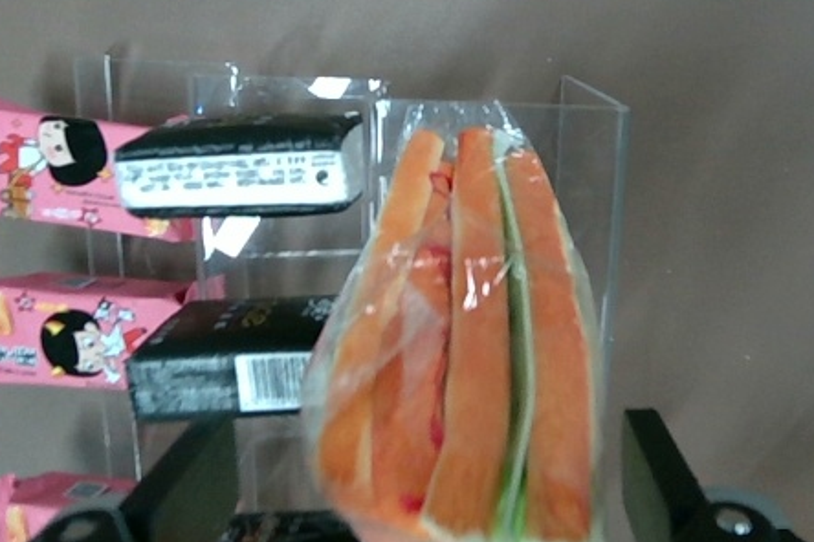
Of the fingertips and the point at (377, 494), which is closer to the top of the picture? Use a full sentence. The fingertips are nearer the top of the picture than the point at (377, 494).
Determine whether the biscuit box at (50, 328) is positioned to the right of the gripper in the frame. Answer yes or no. no
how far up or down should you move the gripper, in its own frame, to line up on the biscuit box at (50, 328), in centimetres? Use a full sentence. The up/down move of the end effector in its own frame that lines it up with the biscuit box at (50, 328) is 3.7 cm down.
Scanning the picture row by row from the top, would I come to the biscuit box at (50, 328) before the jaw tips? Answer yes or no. Yes.
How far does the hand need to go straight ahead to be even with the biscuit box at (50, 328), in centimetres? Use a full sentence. To be level with the biscuit box at (50, 328), the gripper must still advance 16.2 cm.
